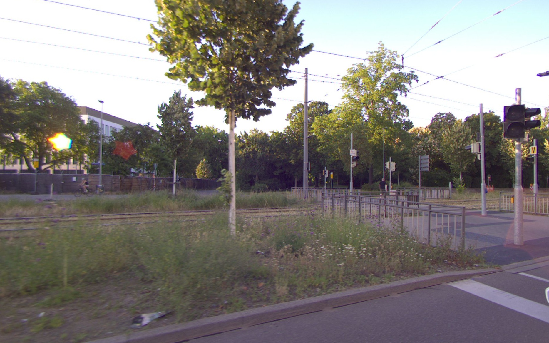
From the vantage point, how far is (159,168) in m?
44.5

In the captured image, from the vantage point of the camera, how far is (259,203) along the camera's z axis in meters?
16.1

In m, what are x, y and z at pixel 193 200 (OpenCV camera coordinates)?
(-4.34, 1.46, 15.52)

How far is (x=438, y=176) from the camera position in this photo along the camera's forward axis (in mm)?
44761

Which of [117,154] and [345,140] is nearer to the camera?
[117,154]

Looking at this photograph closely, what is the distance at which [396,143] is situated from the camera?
46321 millimetres

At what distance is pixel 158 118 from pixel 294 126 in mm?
29254

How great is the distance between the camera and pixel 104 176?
3324 cm

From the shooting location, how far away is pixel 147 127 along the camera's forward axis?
35533 mm

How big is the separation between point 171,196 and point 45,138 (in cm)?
5307

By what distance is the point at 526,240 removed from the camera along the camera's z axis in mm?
7157

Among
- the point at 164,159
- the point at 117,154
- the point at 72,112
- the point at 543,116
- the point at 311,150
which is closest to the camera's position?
the point at 117,154

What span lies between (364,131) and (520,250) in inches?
1302

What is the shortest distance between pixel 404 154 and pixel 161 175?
129 ft

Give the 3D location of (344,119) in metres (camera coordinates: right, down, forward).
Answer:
(12.34, -8.92, 51.15)

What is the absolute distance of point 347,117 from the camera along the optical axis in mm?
43134

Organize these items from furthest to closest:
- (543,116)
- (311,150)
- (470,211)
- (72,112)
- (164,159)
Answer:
(543,116) > (72,112) > (164,159) > (311,150) > (470,211)

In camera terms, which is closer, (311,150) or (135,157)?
(135,157)

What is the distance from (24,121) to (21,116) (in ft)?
7.06

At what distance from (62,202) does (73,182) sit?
69.3ft

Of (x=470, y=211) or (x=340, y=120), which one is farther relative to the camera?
(x=340, y=120)

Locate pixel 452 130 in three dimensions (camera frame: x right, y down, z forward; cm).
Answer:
(1768, -392, 2845)

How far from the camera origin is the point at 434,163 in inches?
2090
